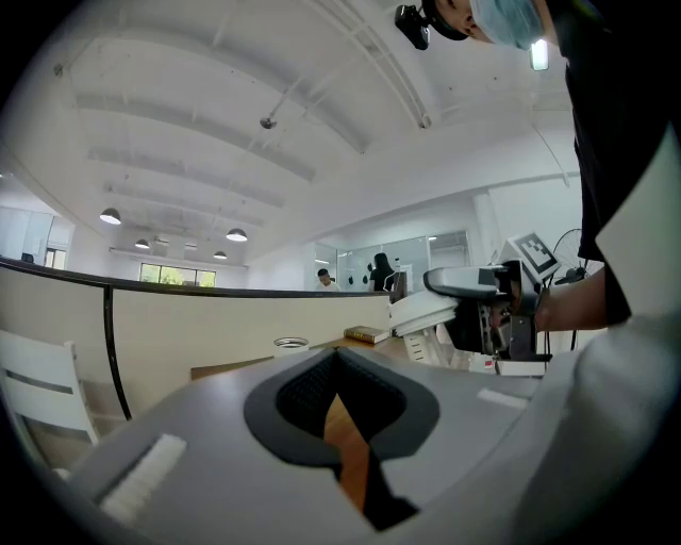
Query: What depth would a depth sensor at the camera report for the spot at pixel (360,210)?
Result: It's roughly 8.6 ft from the lens.
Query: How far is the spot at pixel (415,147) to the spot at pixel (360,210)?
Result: My estimate is 4.5 ft.
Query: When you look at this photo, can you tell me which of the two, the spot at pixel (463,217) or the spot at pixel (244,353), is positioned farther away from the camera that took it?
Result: The spot at pixel (463,217), by depth.
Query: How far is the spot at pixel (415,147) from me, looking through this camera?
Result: I'd say 6.5 ft.
